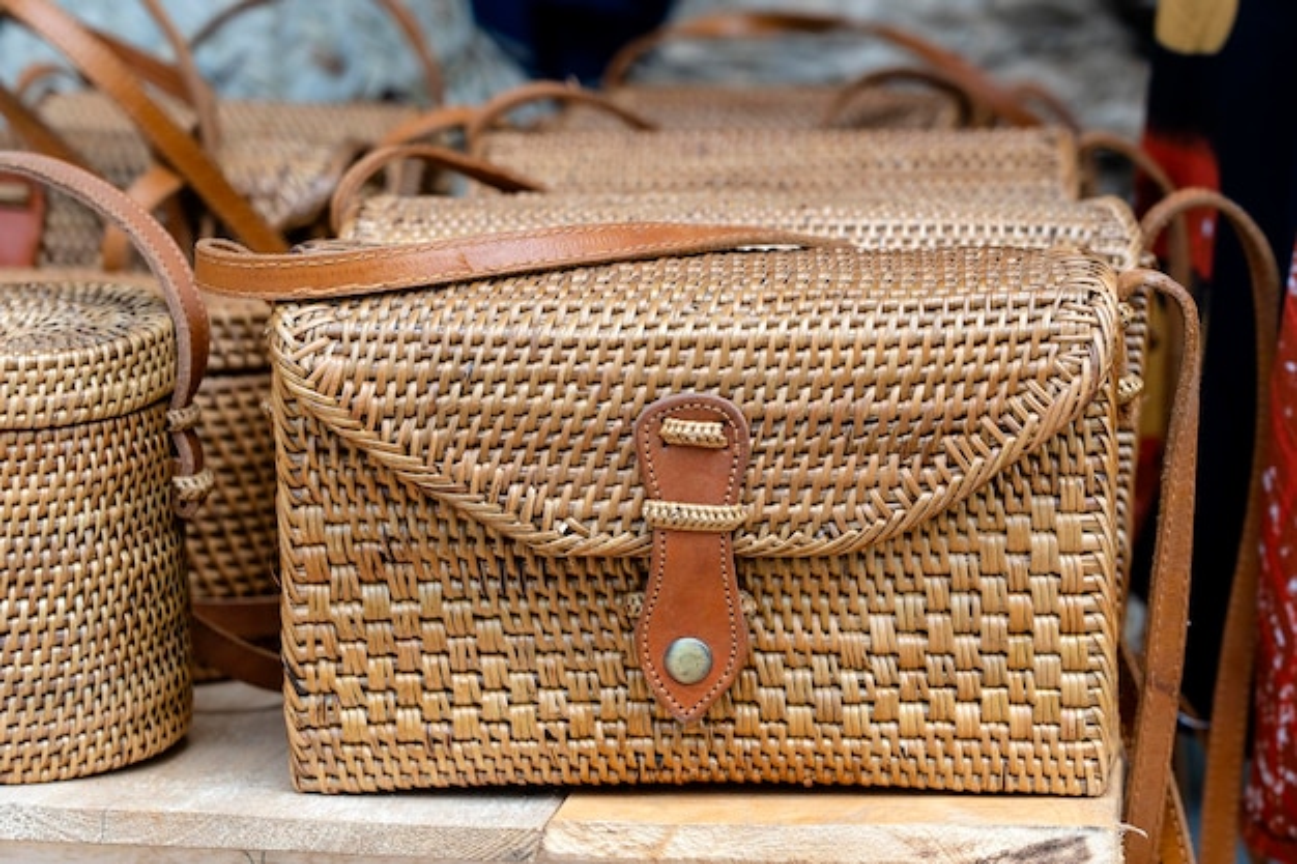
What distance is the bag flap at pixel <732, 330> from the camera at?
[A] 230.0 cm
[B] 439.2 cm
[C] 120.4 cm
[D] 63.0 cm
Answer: D
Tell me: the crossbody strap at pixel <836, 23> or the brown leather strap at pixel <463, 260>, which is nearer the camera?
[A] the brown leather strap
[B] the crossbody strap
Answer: A
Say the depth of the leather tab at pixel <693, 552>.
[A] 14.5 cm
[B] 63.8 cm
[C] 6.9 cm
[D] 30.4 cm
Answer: B
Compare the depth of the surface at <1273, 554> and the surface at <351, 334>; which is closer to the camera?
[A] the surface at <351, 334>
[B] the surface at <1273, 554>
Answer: A
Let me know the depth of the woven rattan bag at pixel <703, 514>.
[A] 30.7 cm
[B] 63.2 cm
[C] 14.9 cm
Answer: B
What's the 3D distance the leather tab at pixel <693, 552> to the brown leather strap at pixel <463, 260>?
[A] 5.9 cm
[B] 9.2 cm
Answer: B
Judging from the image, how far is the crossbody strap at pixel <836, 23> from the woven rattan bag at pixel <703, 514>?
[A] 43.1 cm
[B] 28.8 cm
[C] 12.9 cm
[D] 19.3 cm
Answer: A
